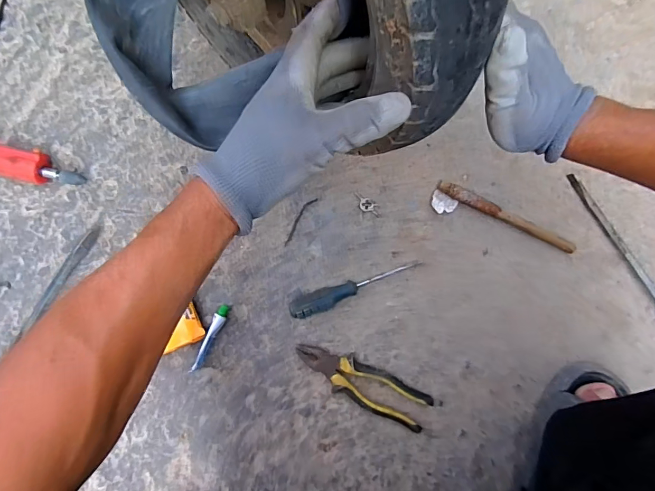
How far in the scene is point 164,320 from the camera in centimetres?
25.6

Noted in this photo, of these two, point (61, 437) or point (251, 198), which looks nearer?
point (61, 437)

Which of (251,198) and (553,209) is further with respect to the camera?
(553,209)

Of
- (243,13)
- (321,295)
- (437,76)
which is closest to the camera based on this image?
(437,76)

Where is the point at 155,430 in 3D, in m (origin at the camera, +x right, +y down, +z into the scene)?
(-0.242, 0.259, 0.559)

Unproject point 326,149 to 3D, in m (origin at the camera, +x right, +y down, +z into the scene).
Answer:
(-0.001, -0.060, 0.256)

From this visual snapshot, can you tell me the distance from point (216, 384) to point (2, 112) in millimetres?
522

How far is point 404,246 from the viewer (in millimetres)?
587

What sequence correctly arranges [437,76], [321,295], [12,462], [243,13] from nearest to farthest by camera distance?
[12,462], [437,76], [243,13], [321,295]

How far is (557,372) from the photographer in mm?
582

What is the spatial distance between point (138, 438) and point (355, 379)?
315 mm

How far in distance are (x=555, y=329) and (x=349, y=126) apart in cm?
47.8

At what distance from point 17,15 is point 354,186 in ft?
1.91

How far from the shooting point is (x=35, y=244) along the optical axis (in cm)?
57.1

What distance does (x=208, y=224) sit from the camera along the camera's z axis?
0.26m

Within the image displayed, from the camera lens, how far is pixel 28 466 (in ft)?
0.64

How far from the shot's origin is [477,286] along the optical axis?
0.59m

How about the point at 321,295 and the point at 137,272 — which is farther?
the point at 321,295

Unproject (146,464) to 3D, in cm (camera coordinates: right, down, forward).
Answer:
(-25.4, 30.6, 55.5)

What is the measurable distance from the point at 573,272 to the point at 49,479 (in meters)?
0.62

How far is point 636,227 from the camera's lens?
23.44 inches

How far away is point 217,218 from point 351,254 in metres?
0.34

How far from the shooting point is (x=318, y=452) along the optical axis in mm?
563
